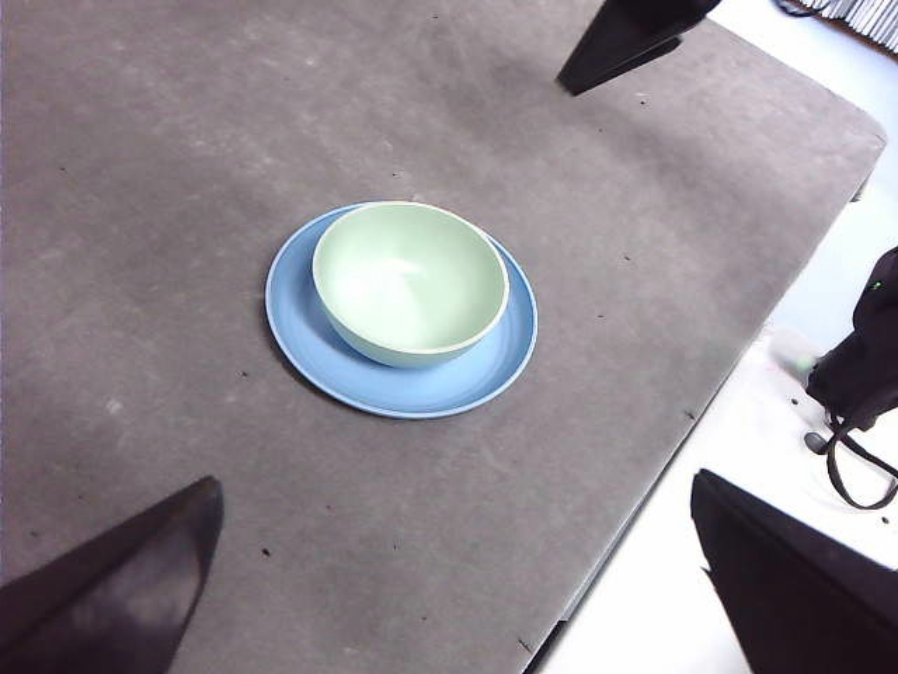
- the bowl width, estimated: 135 millimeters
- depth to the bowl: 505 millimeters
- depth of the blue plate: 458 millimeters
